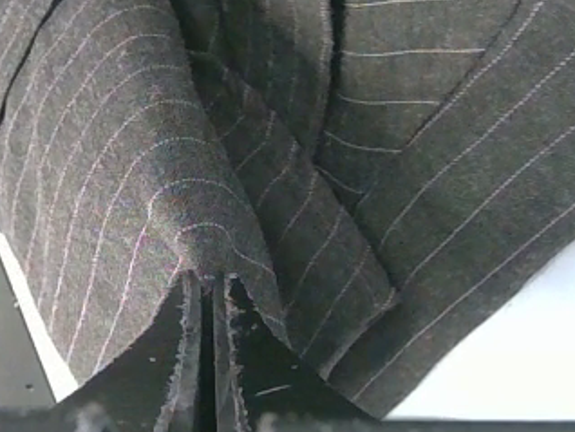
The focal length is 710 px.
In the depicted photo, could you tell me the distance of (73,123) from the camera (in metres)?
0.193

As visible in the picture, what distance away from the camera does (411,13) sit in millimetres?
161

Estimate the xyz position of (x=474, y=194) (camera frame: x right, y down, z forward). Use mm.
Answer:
(39, -5, 156)

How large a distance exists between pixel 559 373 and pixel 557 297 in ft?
0.060

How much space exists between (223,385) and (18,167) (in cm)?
15.4

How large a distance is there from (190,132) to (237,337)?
0.078 metres

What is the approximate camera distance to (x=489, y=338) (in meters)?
0.184

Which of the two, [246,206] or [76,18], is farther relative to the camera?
[76,18]

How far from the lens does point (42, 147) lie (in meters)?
0.204

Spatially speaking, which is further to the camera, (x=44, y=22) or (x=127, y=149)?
(x=44, y=22)

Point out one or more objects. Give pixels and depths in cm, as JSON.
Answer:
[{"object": "charcoal shirt", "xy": [443, 40], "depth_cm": 15.7}]

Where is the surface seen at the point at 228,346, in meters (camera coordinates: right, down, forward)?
(-0.009, 0.019, 0.102)

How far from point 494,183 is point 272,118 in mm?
67

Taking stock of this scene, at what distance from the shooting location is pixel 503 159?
0.150 metres

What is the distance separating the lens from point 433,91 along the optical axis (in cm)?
16.1

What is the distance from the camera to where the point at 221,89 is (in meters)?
0.204

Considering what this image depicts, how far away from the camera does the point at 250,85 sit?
0.204m

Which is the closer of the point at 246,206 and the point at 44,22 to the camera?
the point at 246,206
